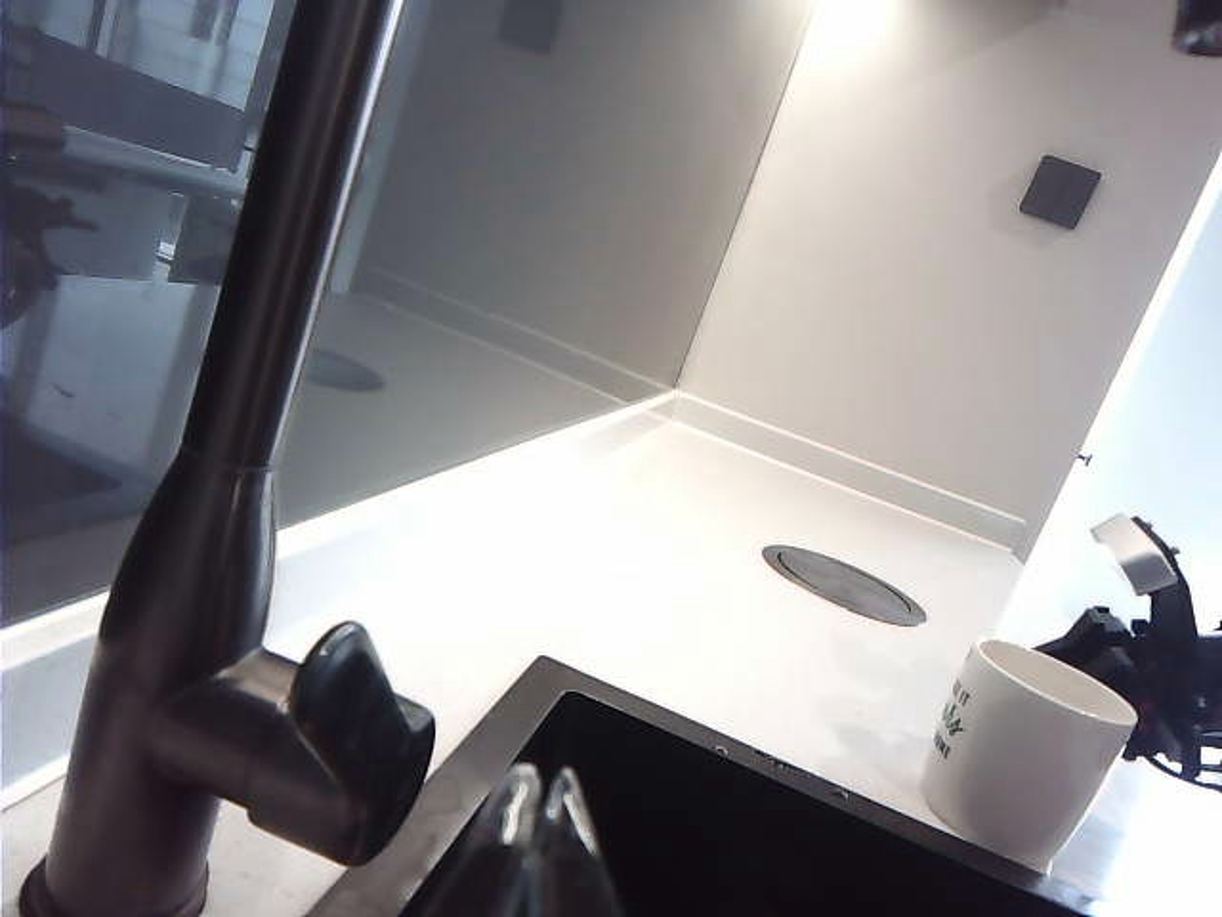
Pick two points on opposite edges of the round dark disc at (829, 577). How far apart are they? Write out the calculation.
Real size ≈ 17.2 cm
Edges: (765, 548), (924, 622)
Size in the image = √((924 - 765)² + (622 - 548)²) = 175 px
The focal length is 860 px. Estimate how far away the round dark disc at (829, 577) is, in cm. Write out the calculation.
Depth = focal length · real size / size in the image = 860 · 17.2 / 175 = 84.5 cm
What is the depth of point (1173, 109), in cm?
125.3
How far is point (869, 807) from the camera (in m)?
0.450
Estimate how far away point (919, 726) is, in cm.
60.5
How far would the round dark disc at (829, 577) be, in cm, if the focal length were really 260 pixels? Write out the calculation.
Depth = focal length · real size / size in the image = 260 · 17.2 / 175 = 25.6 cm
